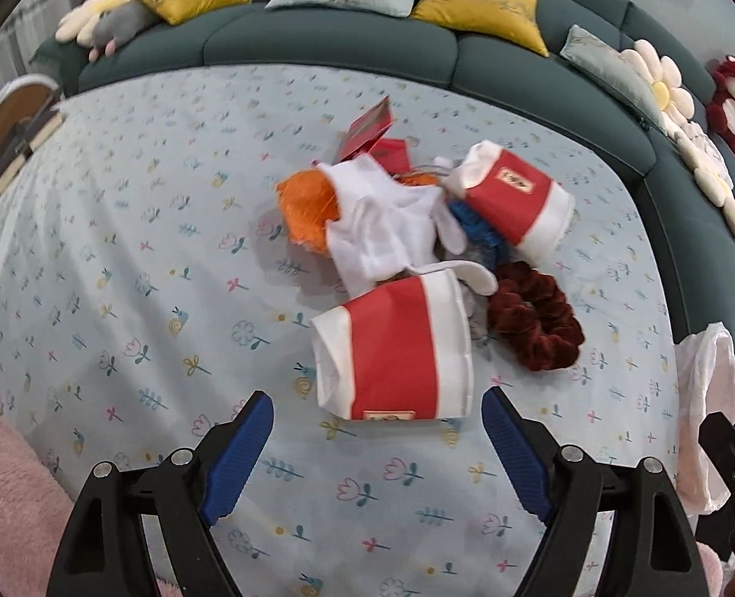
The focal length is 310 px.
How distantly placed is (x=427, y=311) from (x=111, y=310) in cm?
23.4

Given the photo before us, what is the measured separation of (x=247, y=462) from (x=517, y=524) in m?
0.185

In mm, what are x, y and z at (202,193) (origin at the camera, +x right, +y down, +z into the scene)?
(-147, -94, 240)

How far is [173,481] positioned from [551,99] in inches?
37.51

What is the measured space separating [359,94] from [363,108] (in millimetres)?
36

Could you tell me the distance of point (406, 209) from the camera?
20.7 cm

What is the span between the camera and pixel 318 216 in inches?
8.28

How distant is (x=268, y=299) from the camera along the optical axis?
8.09 inches

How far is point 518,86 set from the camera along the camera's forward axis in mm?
597

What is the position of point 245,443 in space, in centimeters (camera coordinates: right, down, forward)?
(-4.0, 4.7, 8.9)

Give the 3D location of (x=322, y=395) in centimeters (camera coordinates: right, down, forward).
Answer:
(-2.4, 5.1, 15.8)

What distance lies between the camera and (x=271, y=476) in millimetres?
157

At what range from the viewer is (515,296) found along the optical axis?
0.652 ft

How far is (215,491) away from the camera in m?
0.064

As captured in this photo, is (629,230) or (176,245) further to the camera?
(629,230)

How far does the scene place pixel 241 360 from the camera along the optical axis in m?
0.185

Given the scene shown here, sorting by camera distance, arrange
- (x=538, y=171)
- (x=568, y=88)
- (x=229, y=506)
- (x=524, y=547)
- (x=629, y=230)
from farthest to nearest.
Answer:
(x=568, y=88) > (x=629, y=230) > (x=538, y=171) > (x=524, y=547) > (x=229, y=506)

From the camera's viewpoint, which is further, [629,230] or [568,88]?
[568,88]

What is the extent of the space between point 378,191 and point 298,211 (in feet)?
0.186

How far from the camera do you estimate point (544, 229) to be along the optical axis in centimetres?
17.7

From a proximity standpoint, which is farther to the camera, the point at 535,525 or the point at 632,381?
the point at 632,381

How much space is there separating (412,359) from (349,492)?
8.9 centimetres

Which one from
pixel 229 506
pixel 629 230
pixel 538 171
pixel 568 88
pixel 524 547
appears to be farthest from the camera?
pixel 568 88
